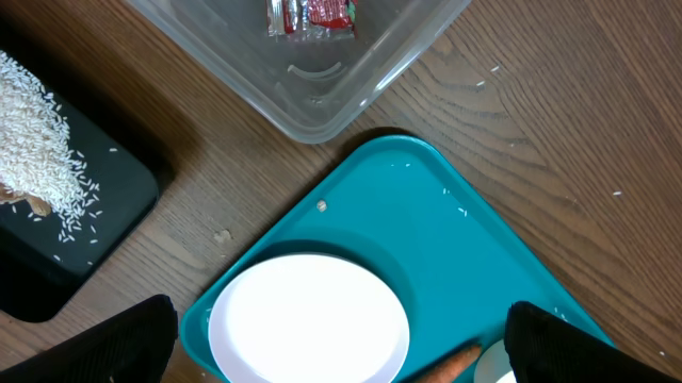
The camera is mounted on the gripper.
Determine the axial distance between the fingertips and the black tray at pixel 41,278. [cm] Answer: approx. 18cm
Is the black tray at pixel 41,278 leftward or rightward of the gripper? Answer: left
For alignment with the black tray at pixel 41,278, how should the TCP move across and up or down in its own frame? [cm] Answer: left by 28cm; down by 14cm
